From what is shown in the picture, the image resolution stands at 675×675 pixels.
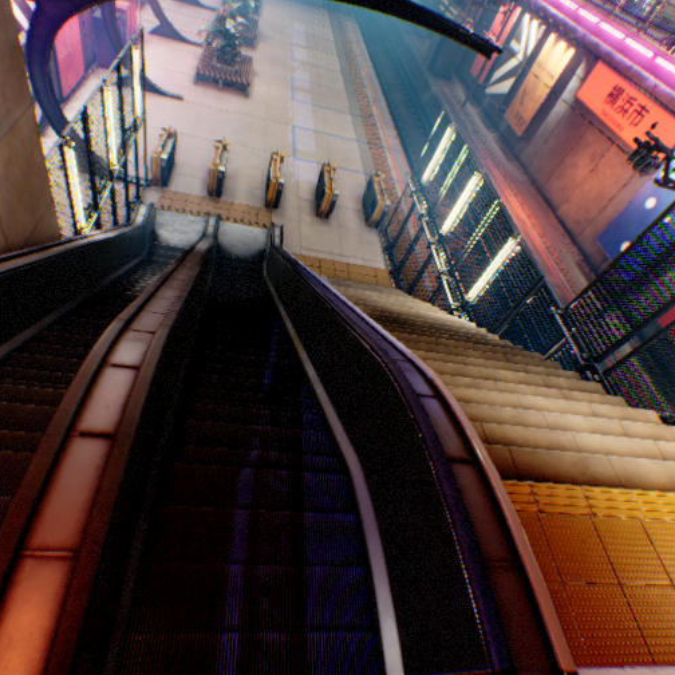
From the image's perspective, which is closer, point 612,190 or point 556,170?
point 612,190

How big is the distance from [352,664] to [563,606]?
62.1 inches

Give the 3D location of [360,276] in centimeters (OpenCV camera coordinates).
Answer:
(73, -212, 1456)

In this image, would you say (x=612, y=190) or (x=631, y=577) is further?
(x=612, y=190)

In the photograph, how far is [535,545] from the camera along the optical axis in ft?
11.1

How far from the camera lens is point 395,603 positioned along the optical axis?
8.63 feet

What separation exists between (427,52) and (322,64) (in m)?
10.0

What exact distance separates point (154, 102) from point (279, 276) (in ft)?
45.8

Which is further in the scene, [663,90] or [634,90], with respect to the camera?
[634,90]

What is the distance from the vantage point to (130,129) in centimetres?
1162

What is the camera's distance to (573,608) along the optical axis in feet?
10.4

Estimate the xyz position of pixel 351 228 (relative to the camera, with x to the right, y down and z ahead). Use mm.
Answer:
(469, -4198, 16185)

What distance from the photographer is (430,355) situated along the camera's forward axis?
6.37 m

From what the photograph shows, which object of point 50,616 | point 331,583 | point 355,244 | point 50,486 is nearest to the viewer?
point 50,616

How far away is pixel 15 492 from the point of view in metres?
2.67

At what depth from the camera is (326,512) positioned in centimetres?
326

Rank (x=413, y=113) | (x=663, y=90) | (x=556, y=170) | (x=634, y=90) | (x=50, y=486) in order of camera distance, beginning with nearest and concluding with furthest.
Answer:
(x=50, y=486) → (x=663, y=90) → (x=634, y=90) → (x=556, y=170) → (x=413, y=113)

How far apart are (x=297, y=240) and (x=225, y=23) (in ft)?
40.9

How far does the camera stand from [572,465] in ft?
13.1

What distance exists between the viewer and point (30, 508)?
166 centimetres

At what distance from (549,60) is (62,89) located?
2281 centimetres

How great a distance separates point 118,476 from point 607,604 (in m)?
3.42

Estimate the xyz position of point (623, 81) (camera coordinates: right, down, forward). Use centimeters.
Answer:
(1187, -1081, 1853)
